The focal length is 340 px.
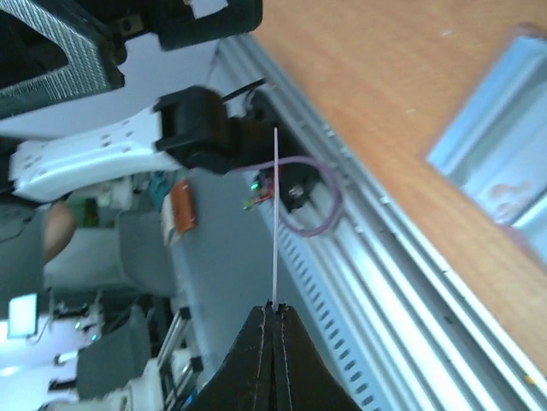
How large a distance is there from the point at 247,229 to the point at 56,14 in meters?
0.451

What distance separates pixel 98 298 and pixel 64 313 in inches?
15.20

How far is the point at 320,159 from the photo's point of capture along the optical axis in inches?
14.96

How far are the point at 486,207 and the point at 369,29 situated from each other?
20.4cm

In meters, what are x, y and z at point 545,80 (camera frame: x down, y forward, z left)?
(-0.071, 0.193, -0.160)

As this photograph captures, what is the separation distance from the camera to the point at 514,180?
0.203 metres

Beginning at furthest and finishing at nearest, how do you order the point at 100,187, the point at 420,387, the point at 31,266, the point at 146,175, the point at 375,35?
the point at 100,187 > the point at 146,175 > the point at 31,266 > the point at 375,35 > the point at 420,387

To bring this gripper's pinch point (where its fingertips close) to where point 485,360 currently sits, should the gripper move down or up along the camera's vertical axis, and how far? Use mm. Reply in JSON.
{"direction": "down", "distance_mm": 75}

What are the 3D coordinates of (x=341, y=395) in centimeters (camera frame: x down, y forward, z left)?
(3.1, 5.3, -1.1)

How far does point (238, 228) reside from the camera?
1.831 ft

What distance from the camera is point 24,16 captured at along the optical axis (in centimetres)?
9.5

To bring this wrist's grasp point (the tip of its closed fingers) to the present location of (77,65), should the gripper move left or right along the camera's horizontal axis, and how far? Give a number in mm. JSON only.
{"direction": "left", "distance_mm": 57}

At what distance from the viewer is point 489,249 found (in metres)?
0.226

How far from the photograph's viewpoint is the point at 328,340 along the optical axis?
35.9cm

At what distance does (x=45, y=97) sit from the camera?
0.368ft

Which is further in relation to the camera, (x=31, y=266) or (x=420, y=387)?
(x=31, y=266)

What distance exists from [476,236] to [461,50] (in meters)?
0.136

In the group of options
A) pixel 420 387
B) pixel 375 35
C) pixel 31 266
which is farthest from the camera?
pixel 31 266

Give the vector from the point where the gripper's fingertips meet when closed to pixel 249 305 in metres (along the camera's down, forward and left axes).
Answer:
(0.124, 0.425, 0.033)

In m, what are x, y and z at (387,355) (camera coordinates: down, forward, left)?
(0.135, 0.295, -0.103)

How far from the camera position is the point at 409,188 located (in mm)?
281

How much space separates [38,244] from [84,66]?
0.962 meters

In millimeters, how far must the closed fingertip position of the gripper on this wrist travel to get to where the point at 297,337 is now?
25

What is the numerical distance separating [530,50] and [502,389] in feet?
0.706

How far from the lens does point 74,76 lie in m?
0.100

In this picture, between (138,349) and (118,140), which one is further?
(138,349)

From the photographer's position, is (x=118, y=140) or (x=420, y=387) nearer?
(x=420, y=387)
